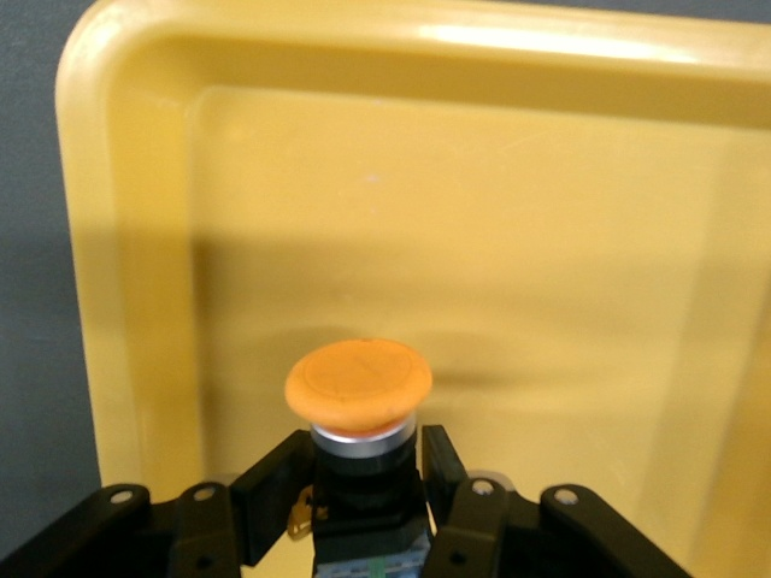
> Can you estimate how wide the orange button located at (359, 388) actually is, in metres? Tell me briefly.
In reality, the orange button located at (359, 388) is 0.041 m wide.
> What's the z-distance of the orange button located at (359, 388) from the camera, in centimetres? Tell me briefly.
The camera sees the orange button located at (359, 388) at a depth of 12.9 cm.
